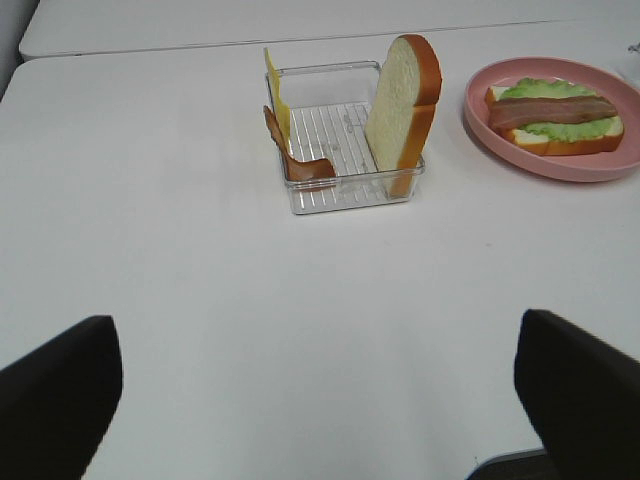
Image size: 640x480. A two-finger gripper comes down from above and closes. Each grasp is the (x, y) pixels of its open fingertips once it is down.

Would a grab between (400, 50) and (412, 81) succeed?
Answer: No

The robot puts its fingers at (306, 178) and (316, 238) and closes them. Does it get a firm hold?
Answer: No

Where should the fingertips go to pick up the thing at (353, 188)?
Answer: [[339, 156], [357, 211]]

